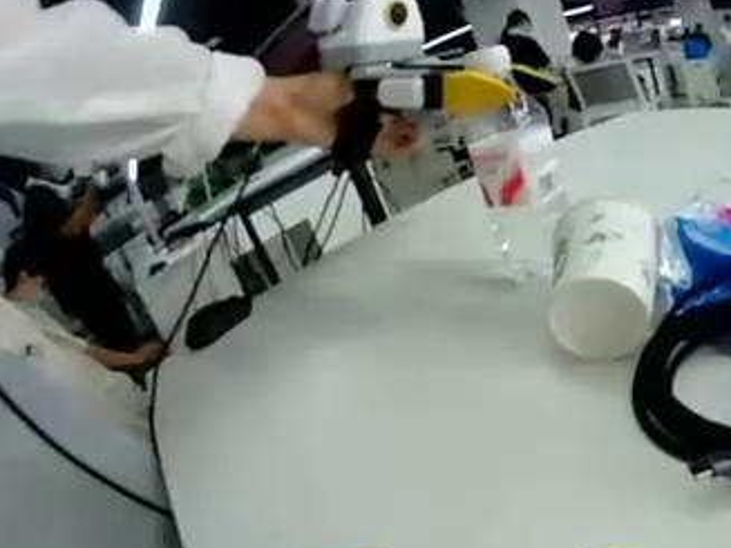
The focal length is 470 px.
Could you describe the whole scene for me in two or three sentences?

A large pale table with a curved edge fills much of the view, holding a patterned white paper cup lying on its side, a coiled black cable and something in blue plastic. Above it, an arm in a white sleeve reaches in beside a gripper with a yellow tip at a clear bottle. Behind the table is a large indoor workspace with people, desks and strip lights.

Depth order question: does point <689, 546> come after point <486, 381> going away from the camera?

no

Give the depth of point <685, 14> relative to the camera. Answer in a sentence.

That's 3609 millimeters.

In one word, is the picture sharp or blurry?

Blurry

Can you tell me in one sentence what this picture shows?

A gripper with yellow tips is at a clear plastic bottle above a pale table in a busy office-like room, with a paper cup and a coiled black cable nearby.

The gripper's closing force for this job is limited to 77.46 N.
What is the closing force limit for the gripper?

77.46 N

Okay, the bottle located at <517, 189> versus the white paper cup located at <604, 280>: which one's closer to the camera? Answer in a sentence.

The white paper cup is closest.

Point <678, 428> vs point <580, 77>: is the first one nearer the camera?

yes

